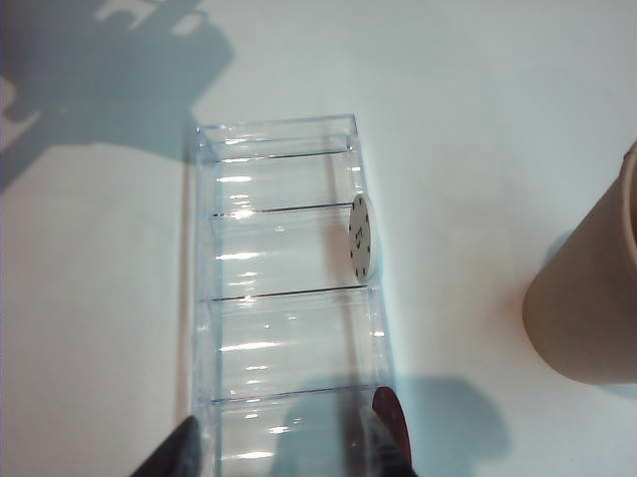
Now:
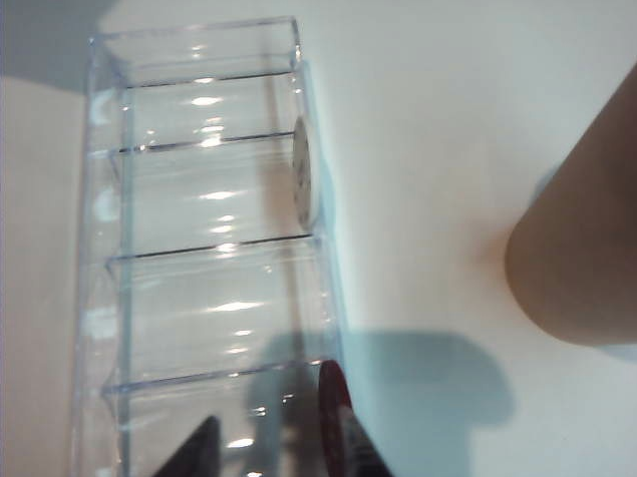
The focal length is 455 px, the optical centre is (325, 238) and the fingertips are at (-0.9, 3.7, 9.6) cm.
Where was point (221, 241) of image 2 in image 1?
[291, 288]
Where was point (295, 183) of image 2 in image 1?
[352, 244]
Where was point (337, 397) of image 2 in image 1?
[393, 414]
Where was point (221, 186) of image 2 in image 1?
[290, 243]
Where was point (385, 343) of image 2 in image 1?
[421, 384]
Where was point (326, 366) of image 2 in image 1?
[381, 390]
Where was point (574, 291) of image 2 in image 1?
[577, 340]
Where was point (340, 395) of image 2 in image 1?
[395, 412]
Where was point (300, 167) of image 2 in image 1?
[358, 232]
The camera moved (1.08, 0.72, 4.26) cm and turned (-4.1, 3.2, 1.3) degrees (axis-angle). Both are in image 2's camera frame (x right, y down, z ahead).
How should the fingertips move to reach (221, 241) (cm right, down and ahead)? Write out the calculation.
Match in image 1: (291, 288)
Lens distortion: small
Corrected for the turn = (291, 288) rotated by (4.1, -3.2, -1.3) degrees = (266, 256)
Parallax in x = 266 - 221 = 45 px
Pixels from centre = 266 - 325 = -59 px
Depth = (focal length * move right - pixels from centre * move ahead) / parallax = (455 * 1.08 - (-59) * 4.26) / 45 = (491.4 - (-251.34)) / 45 = 742.74 / 45 = 16.5 cm
Right of the camera = (x - centre x) * depth / focal length = (221 - 325) * 16.5 / 455 = -3.8 cm
Down from the camera = (y - centre y) * depth / focal length = (241 - 238) * 16.5 / 455 = 0.1 cm
From the fingertips = (right, down, depth) - fingertips = (-3.8, 0.1, 16.5) - (-0.9, 3.7, 9.6) = (-2.9, -3.6, 6.9) cm
Between the fingers? no
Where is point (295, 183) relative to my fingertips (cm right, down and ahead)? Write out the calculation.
Match in image 1: (352, 244)
Lens distortion: small
Corrected for the turn = (352, 244) rotated by (4.1, -3.2, -1.3) degrees = (326, 211)
Parallax in x = 326 - 295 = 31 px
Pixels from centre = 326 - 325 = 1 px
Depth = (focal length * move right - pixels from centre * move ahead) / parallax = (455 * 1.08 - 1 * 4.26) / 31 = (491.4 - 4.26) / 31 = 487.14 / 31 = 15.7 cm
Right of the camera = (x - centre x) * depth / focal length = (295 - 325) * 15.7 / 455 = -1.0 cm
Down from the camera = (y - centre y) * depth / focal length = (183 - 238) * 15.7 / 455 = -1.9 cm
From the fingertips = (right, down, depth) - fingertips = (-1.0, -1.9, 15.7) - (-0.9, 3.7, 9.6) = (-0.1, -5.6, 6.1) cm
Between the fingers? no
